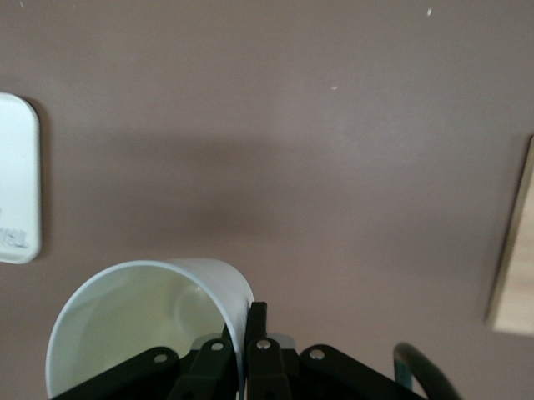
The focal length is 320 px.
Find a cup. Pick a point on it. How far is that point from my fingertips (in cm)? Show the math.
Where the fingertips would meet: pixel (247, 318), depth ≈ 16.4 cm
Cup: pixel (138, 306), depth ≈ 17.0 cm
Ahead = object depth − fingertip depth = 17.0 − 16.4 = 0.6 cm
Right of the fingertips ≈ -5.8 cm
Down from the fingertips ≈ -0.4 cm
Total distance = √(ahead² + right² + down²) = √(0.6² + (-5.8)² + (-0.4)²) = 5.8 cm
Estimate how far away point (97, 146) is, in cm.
40.6
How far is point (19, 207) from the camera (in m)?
0.430
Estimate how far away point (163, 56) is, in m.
0.379
